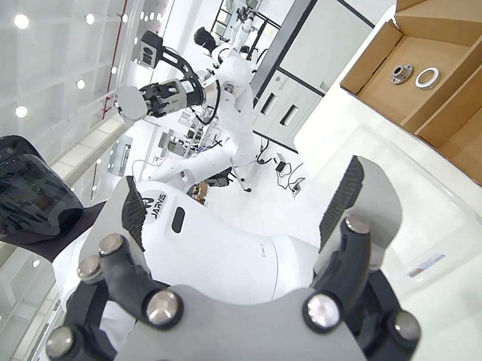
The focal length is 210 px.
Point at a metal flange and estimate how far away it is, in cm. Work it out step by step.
Pixel: (401, 73)
Edge pixels: (393, 82), (410, 65)
Span in the image = sqrt((410 - 393)^2 + (82 - 65)^2) = 24 px
Real span ≈ 5.7 cm
Distance from the camera = focal length * real span / span in the image = 210 * 5.7 / 24 = 49.9 cm
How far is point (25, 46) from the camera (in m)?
2.742
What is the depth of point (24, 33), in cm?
263.7
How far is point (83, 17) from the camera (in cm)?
346.6
